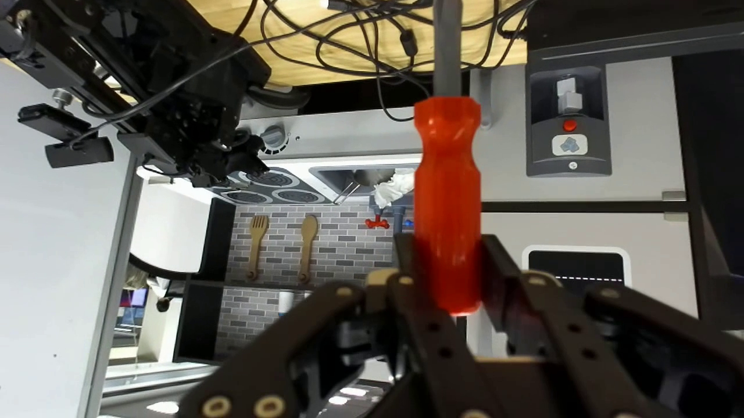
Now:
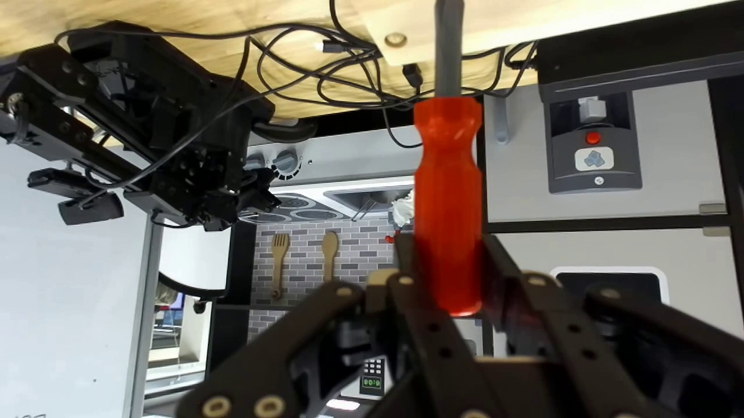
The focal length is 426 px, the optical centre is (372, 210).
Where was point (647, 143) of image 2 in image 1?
[619, 133]
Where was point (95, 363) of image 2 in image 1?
[56, 335]
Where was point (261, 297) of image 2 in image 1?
[236, 278]
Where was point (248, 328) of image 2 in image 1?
[220, 308]
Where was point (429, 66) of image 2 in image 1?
[425, 36]
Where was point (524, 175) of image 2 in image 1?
[504, 159]
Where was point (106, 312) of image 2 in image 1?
[72, 284]
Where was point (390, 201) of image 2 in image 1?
[373, 184]
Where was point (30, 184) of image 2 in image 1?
[20, 119]
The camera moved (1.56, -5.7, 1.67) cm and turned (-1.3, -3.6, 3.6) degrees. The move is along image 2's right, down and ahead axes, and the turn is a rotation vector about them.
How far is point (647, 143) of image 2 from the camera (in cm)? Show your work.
Match in image 1: (619, 133)
Lens distortion: small
Corrected for the turn = (619, 133) rotated by (1.3, 3.6, -3.6) degrees = (652, 103)
Disparity in y = 103 - 143 = -40 px
Pixels from centre = 103 - 210 = -107 px
Depth = (focal length * move down - pixels from centre * move ahead) / disparity = (426 * (-5.7) - (-107) * 1.67) / (-40) = (-2428.2 - (-178.69)) / (-40) = -2249.51 / (-40) = 56.2 cm
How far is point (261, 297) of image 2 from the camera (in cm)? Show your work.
Match in image 1: (236, 278)
Lens distortion: small
Corrected for the turn = (236, 278) rotated by (1.3, 3.6, -3.6) degrees = (269, 274)
Disparity in y = 274 - 297 = -23 px
Pixels from centre = 274 - 210 = 64 px
Depth = (focal length * move down - pixels from centre * move ahead) / disparity = (426 * (-5.7) - 64 * 1.67) / (-23) = (-2428.2 - 106.88) / (-23) = -2535.08 / (-23) = 110.2 cm
